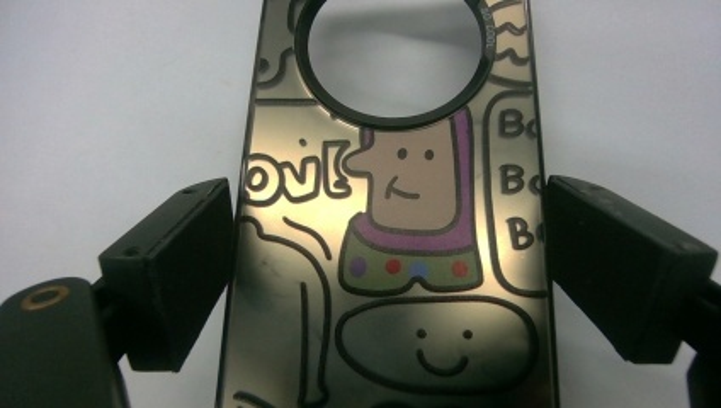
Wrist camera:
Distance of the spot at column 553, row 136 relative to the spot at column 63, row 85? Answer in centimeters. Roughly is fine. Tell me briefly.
approx 20cm
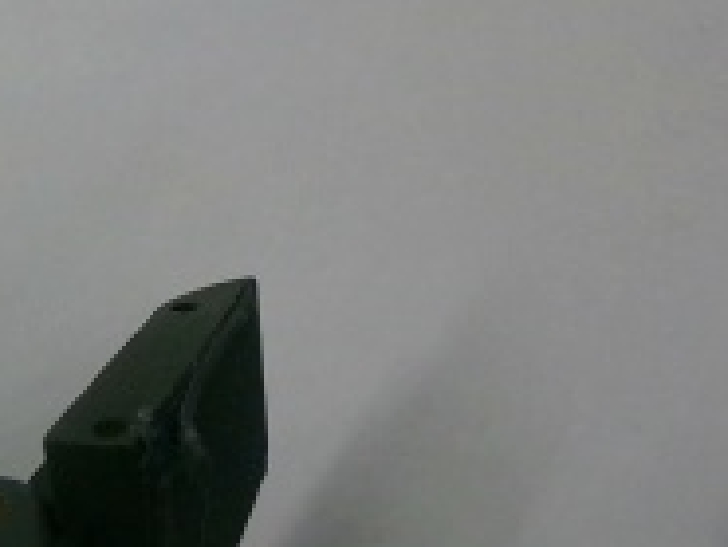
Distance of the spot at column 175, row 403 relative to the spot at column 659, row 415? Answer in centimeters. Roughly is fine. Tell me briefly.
approx 10cm
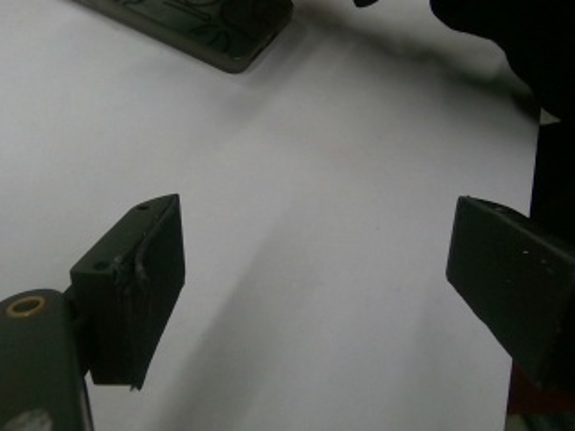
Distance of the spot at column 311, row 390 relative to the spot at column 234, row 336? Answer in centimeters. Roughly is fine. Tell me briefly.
approx 3cm
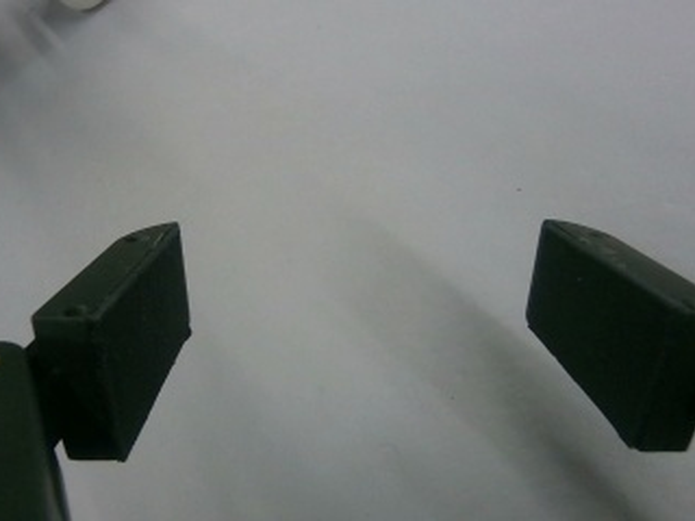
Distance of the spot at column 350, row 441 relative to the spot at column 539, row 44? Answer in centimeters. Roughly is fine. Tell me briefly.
approx 15cm
